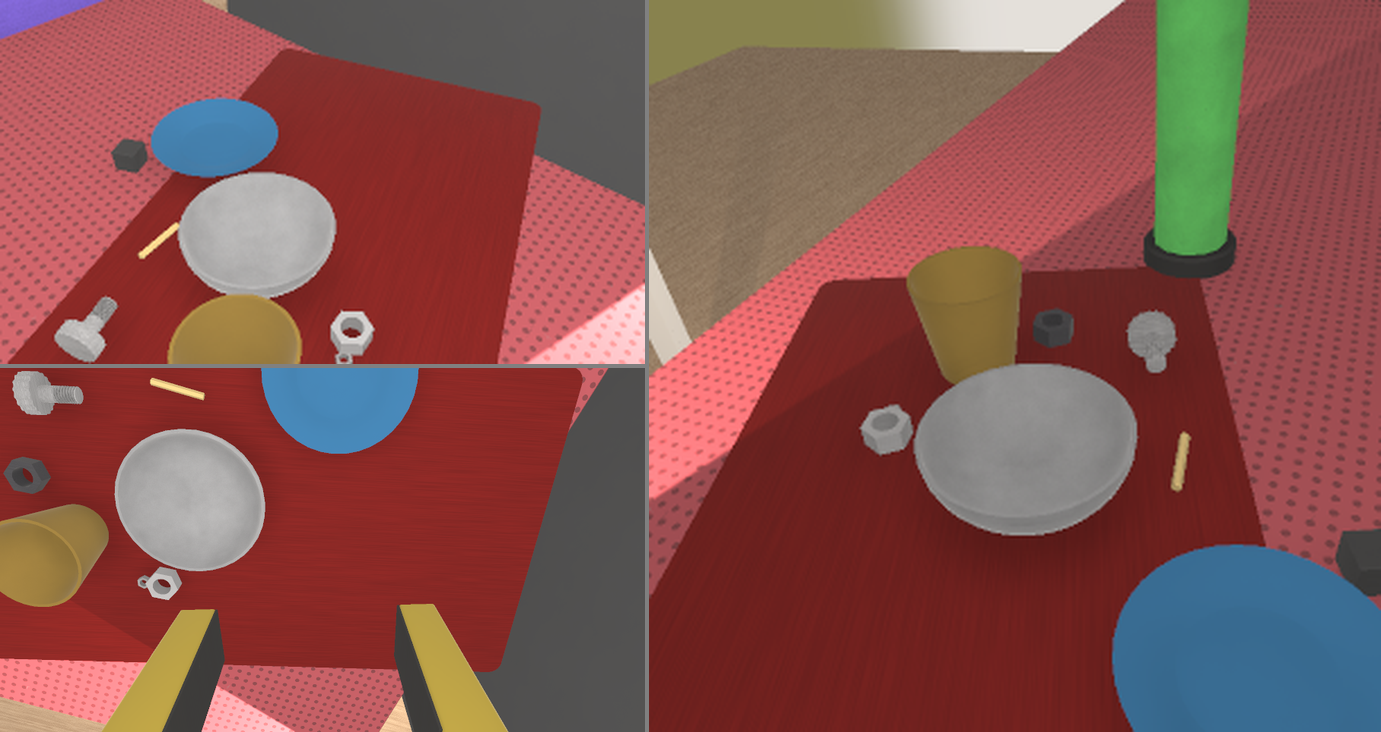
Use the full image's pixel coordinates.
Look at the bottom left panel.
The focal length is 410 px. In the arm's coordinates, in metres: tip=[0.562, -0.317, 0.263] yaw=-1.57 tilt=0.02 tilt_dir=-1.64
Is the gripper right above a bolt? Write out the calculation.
Bolt: at (41, 394)
Spot straight below the gripper: (307, 443)
Error right in the image ≈ -0.244 m
Error up in the image ≈ 0.053 m
Image right, in the arm's axes = (cos(yaw), sin(yaw)) = (cos(-1.57), sin(-1.57)) = (0.001, -1.000)
Image up, in the arm's axes = (-sin(yaw), cos(yaw)) = (1.000, 0.001)
Move = error right × image right + error up × image up = -0.244 × (0.001, -1.000) + 0.053 × (1.000, 0.001) = (0.053, 0.244) m
New position = tip + move = (0.562, -0.317) + (0.053, 0.244) = (0.615, -0.073) m
Distance to move = √(0.053² + 0.244²) = 0.250 m
Lined up (within 0.02 m)? 0.250 ≥ 0.02, so no
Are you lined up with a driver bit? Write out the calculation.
Driver bit: at (177, 389)
Spot straight below the gripper: (307, 443)
Error right in the image ≈ -0.125 m
Error up in the image ≈ 0.053 m
Image right, in the arm's axes = (cos(yaw), sin(yaw)) = (cos(-1.57), sin(-1.57)) = (0.001, -1.000)
Image up, in the arm's axes = (-sin(yaw), cos(yaw)) = (1.000, 0.001)
Move = error right × image right + error up × image up = -0.125 × (0.001, -1.000) + 0.053 × (1.000, 0.001) = (0.053, 0.125) m
New position = tip + move = (0.562, -0.317) + (0.053, 0.125) = (0.615, -0.192) m
Distance to move = √(0.053² + 0.125²) = 0.136 m
Lined up (within 0.02 m)? 0.136 ≥ 0.02, so no
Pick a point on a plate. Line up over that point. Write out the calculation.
Plate: at (339, 404)
Spot straight below the gripper: (307, 443)
Error right in the image ≈ 0.033 m
Error up in the image ≈ 0.035 m
Image right, in the arm's axes = (cos(yaw), sin(yaw)) = (cos(-1.57), sin(-1.57)) = (0.001, -1.000)
Image up, in the arm's axes = (-sin(yaw), cos(yaw)) = (1.000, 0.001)
Move = error right × image right + error up × image up = 0.033 × (0.001, -1.000) + 0.035 × (1.000, 0.001) = (0.035, -0.033) m
New position = tip + move = (0.562, -0.317) + (0.035, -0.033) = (0.597, -0.350) m
Distance to move = √(0.035² + (-0.033)²) = 0.048 m
Lined up already (within 0.02 m)? 0.048 ≥ 0.02, so no
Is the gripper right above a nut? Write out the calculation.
Nut: at (160, 589)
Spot straight below the gripper: (307, 443)
Error right in the image ≈ -0.180 m
Error up in the image ≈ -0.167 m
Image right, in the arm's axes = (cos(yaw), sin(yaw)) = (cos(-1.57), sin(-1.57)) = (0.001, -1.000)
Image up, in the arm's axes = (-sin(yaw), cos(yaw)) = (1.000, 0.001)
Move = error right × image right + error up × image up = -0.180 × (0.001, -1.000) + (-0.167) × (1.000, 0.001) = (-0.167, 0.180) m
New position = tip + move = (0.562, -0.317) + (-0.167, 0.180) = (0.395, -0.137) m
Distance to move = √((-0.167)² + 0.180²) = 0.246 m
Lined up (within 0.02 m)? 0.246 ≥ 0.02, so no
